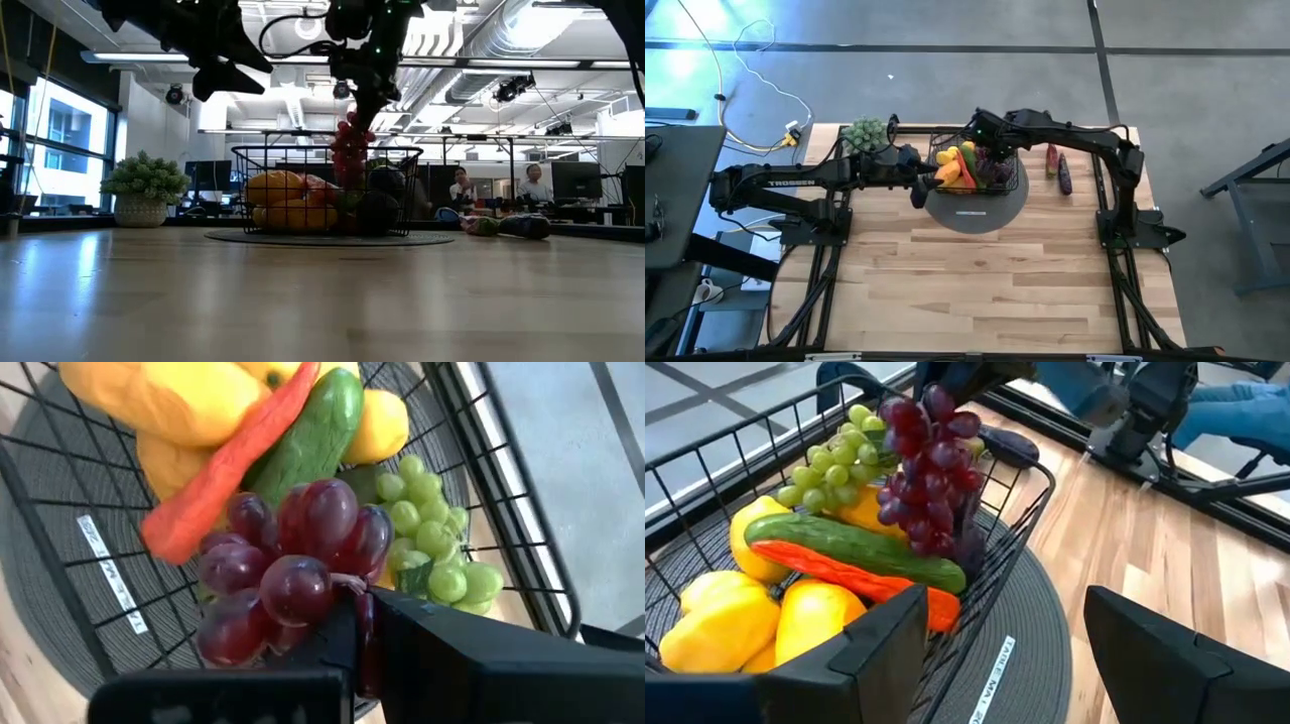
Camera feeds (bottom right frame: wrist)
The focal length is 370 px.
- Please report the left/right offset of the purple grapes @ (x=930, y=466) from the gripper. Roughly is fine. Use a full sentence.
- To line the gripper up with the purple grapes @ (x=930, y=466), it needs to move 0.05 m to the left.
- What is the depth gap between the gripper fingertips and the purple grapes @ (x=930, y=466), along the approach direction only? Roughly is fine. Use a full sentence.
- The gripper's remaining advance to be level with the purple grapes @ (x=930, y=466) is 0.16 m.
